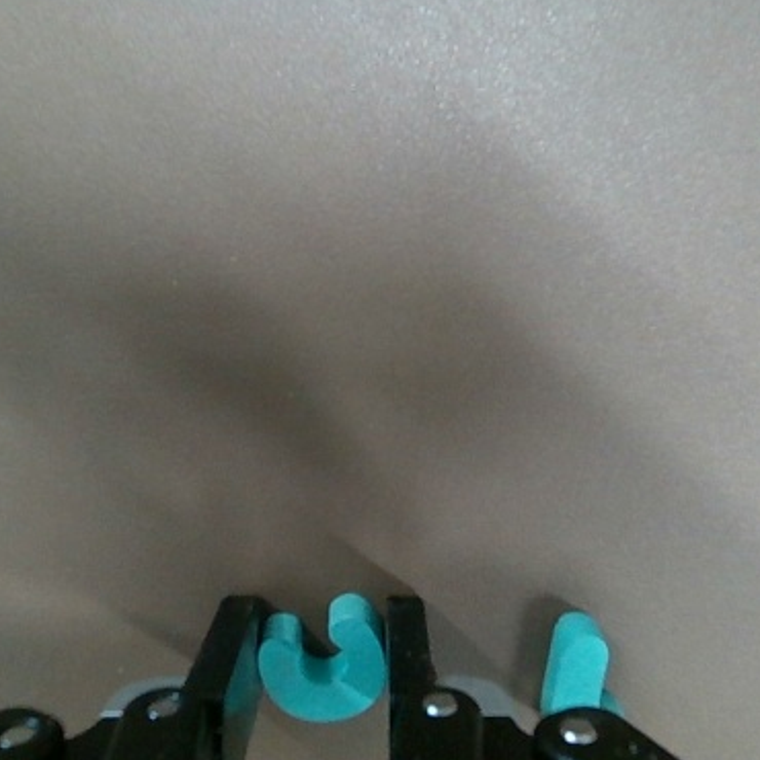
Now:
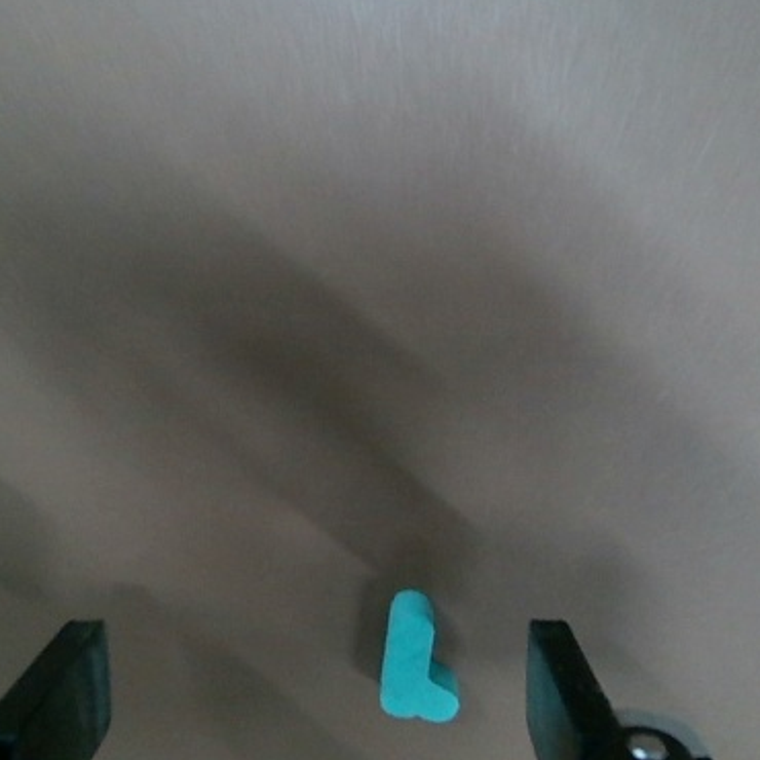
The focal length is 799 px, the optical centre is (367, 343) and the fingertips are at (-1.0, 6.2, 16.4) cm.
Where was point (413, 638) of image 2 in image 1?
[586, 663]
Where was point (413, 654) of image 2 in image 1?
[584, 680]
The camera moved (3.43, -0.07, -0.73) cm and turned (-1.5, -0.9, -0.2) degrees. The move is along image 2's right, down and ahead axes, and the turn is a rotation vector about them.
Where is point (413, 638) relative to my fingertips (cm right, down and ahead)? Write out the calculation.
In image 1: (586, 663)
Lens distortion: small
Corrected for the turn = (586, 663) rotated by (1.5, 0.9, 0.2) degrees = (596, 641)
Parallax in x = 596 - 413 = 183 px
Pixels from centre = 596 - 367 = 229 px
Depth = (focal length * move right - pixels from centre * move ahead) / parallax = (799 * 3.43 - 229 * (-0.73)) / 183 = (2740.57 - (-167.17)) / 183 = 2907.74 / 183 = 15.9 cm
Right of the camera = (x - centre x) * depth / focal length = (413 - 367) * 15.9 / 799 = 0.9 cm
Down from the camera = (y - centre y) * depth / focal length = (638 - 343) * 15.9 / 799 = 5.9 cm
Offset = (right, down, depth) - fingertips = (0.9, 5.9, 15.9) - (-1.0, 6.2, 16.4) = (1.9, -0.3, -0.5) cm
Between the fingers? yes
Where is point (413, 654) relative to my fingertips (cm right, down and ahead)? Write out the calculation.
In image 1: (584, 680)
Lens distortion: small
Corrected for the turn = (584, 680) rotated by (1.5, 0.9, 0.2) degrees = (594, 658)
Parallax in x = 594 - 413 = 181 px
Pixels from centre = 594 - 367 = 227 px
Depth = (focal length * move right - pixels from centre * move ahead) / parallax = (799 * 3.43 - 227 * (-0.73)) / 181 = (2740.57 - (-165.71)) / 181 = 2906.28 / 181 = 16.1 cm
Right of the camera = (x - centre x) * depth / focal length = (413 - 367) * 16.1 / 799 = 0.9 cm
Down from the camera = (y - centre y) * depth / focal length = (654 - 343) * 16.1 / 799 = 6.3 cm
Offset = (right, down, depth) - fingertips = (0.9, 6.3, 16.1) - (-1.0, 6.2, 16.4) = (1.9, 0.1, -0.3) cm
Between the fingers? yes
